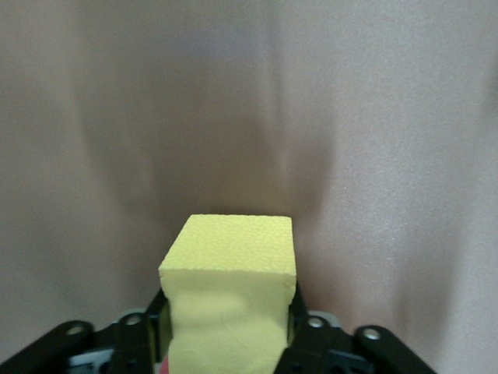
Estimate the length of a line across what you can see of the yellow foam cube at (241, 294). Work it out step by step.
True size: about 5.6 cm
Endpoints: (165, 294), (293, 294)
Size in pixels = 293 - 165 = 128 px
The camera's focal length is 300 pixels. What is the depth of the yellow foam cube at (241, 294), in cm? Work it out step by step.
Depth = focal length * true size / size in pixels = 300 * 5.6 / 128 = 13.1 cm
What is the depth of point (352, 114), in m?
0.15
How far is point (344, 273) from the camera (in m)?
0.18
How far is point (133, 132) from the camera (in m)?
0.18
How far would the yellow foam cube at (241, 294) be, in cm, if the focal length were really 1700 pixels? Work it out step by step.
Depth = focal length * true size / size in pixels = 1700 * 5.6 / 128 = 74.4 cm
